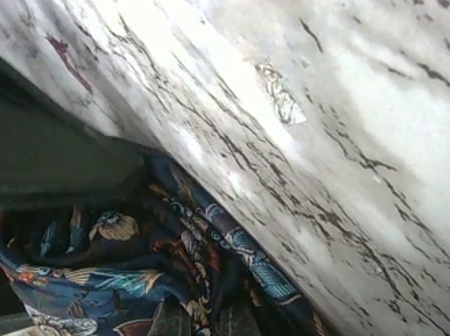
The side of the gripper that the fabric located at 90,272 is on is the left.
